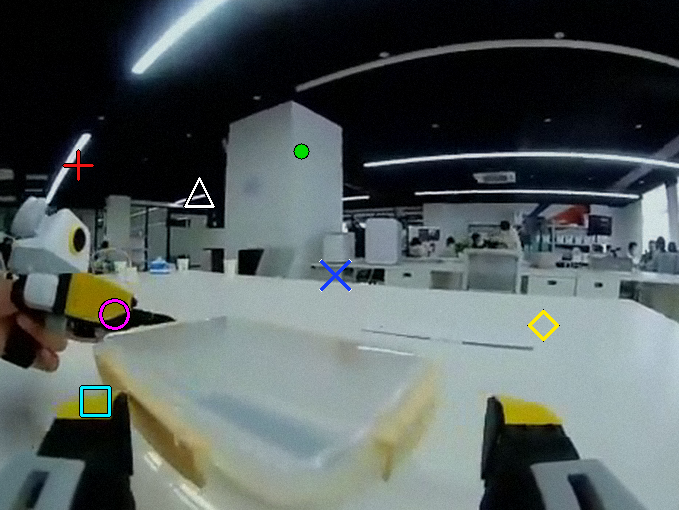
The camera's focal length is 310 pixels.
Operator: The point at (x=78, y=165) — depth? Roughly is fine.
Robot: It's 3.9 m away.
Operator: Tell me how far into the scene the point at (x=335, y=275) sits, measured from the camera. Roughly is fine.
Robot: I'd estimate 3.0 m.
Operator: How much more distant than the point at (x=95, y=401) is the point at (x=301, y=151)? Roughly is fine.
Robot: Roughly 3.1 m farther from the camera.
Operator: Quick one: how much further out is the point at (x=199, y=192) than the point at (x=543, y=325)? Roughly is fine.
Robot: It's 4.1 m deeper.
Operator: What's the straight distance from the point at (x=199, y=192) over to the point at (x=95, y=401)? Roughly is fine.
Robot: It's about 5.2 m.
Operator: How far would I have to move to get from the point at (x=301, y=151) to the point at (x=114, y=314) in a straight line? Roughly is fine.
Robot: It comes to 3.3 m.
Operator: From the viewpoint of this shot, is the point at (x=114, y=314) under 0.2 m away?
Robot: Yes
